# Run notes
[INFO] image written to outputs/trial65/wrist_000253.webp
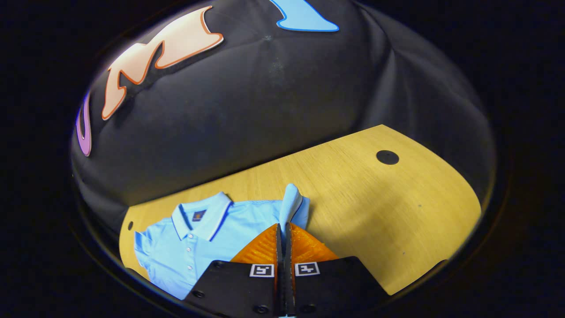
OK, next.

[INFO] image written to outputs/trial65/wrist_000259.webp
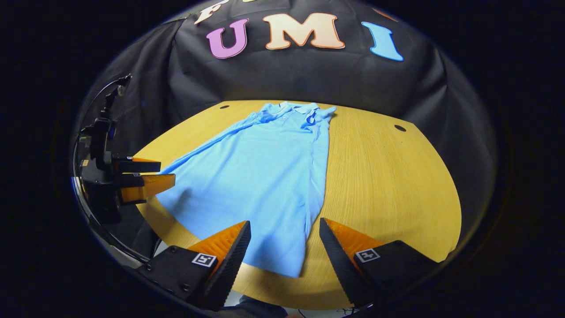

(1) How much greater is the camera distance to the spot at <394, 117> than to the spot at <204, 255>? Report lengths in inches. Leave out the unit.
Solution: 17.3
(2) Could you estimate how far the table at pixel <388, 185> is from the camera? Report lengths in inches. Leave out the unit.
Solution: 8.7
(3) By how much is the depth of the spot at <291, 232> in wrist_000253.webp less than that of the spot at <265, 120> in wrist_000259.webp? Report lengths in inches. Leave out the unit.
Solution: 13.1
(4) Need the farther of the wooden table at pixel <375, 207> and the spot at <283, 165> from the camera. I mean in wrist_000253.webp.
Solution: spot at <283, 165>
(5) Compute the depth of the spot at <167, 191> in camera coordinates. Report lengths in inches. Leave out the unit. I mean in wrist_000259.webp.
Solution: 9.1
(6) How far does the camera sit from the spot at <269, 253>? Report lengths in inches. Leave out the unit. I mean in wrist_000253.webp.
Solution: 3.2
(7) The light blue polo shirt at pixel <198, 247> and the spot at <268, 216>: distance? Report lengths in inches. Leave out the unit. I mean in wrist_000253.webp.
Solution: 5.9
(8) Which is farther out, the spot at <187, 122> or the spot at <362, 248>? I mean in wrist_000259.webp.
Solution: spot at <187, 122>
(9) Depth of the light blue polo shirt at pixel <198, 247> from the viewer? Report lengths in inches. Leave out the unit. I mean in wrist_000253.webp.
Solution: 6.6
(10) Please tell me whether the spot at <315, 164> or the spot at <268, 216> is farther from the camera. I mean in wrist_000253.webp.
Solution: spot at <315, 164>
